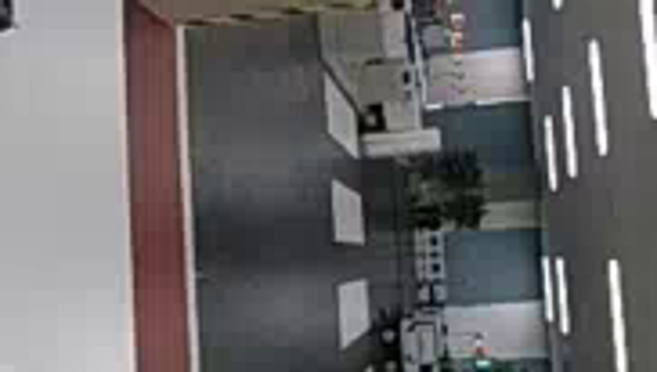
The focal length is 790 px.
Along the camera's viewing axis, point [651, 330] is 272.6 inches out.
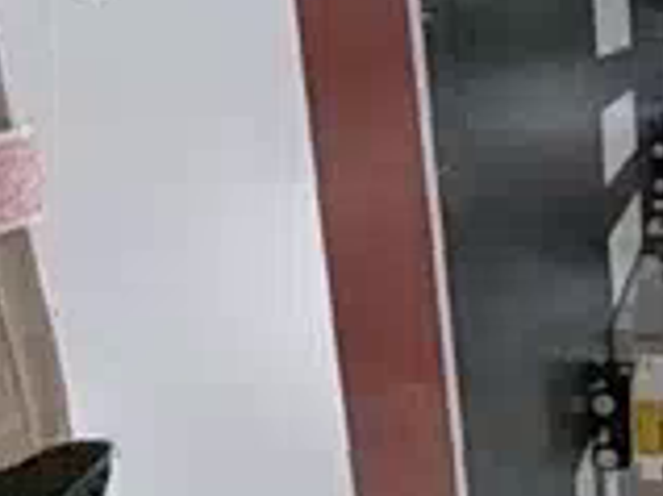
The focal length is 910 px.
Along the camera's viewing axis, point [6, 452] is 10.6 inches out.
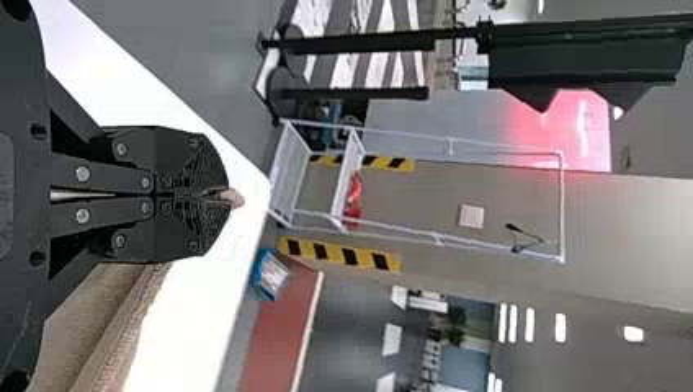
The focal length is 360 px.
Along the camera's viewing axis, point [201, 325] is 19.0 inches out.
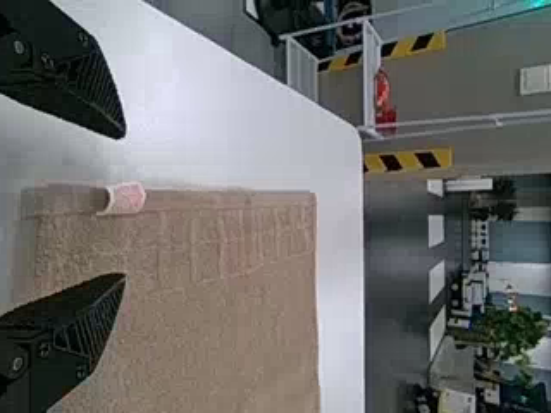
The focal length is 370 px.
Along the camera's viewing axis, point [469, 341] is 302.5 inches out.
